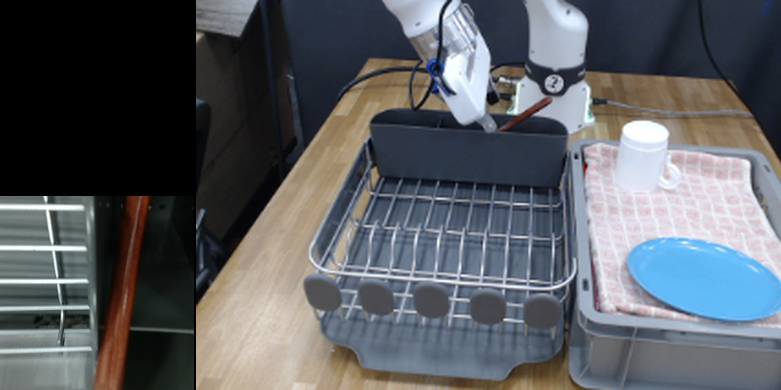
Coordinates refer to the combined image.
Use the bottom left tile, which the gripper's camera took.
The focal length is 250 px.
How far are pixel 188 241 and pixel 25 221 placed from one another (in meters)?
0.117

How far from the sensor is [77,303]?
239 millimetres

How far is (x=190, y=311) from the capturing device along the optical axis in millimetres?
100

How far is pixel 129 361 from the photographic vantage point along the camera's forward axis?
19.3 cm

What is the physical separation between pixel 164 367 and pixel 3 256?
151 mm

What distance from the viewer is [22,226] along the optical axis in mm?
187

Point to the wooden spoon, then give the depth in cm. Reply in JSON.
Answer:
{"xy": [120, 301], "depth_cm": 8.6}

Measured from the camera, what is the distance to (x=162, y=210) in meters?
0.156

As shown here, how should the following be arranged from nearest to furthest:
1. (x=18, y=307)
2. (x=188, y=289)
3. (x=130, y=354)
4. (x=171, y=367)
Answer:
(x=188, y=289) → (x=171, y=367) → (x=130, y=354) → (x=18, y=307)

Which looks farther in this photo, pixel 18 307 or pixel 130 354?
pixel 18 307

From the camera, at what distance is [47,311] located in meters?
0.240

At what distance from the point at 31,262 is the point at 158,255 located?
0.117 meters

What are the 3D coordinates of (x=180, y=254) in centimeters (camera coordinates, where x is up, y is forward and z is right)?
(2.1, 13.1, 4.5)

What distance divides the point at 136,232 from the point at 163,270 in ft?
0.138

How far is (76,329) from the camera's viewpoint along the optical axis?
227mm

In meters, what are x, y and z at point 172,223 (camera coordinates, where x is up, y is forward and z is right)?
(0.043, 0.153, 0.047)

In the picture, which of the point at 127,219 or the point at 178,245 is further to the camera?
the point at 178,245

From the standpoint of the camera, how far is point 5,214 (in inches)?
7.13
